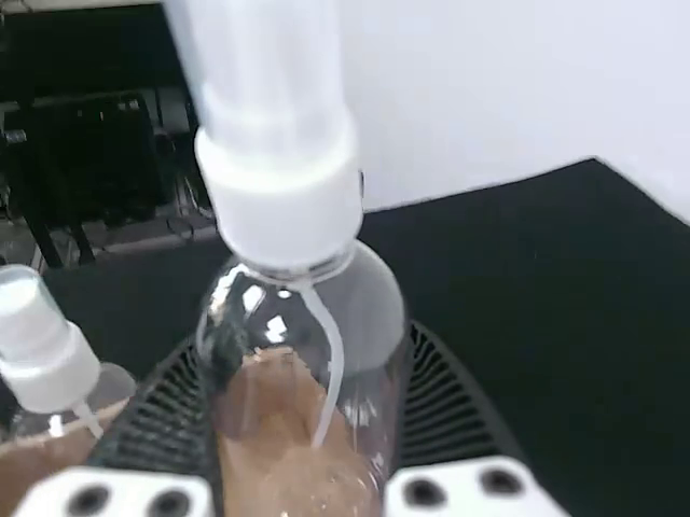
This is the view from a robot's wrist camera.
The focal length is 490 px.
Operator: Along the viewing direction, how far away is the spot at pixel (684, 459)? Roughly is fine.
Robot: 10 in
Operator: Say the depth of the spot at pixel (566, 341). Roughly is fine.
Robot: 12 in
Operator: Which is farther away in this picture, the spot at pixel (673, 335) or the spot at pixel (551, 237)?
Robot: the spot at pixel (551, 237)
